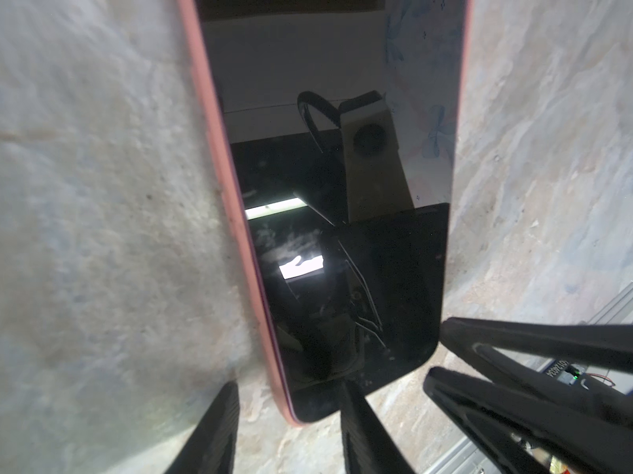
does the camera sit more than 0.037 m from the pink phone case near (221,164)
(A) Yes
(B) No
A
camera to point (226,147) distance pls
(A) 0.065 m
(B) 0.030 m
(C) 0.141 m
A
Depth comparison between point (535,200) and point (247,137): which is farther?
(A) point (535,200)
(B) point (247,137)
A
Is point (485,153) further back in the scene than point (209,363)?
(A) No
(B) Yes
B
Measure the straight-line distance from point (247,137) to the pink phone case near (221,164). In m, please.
0.009 m
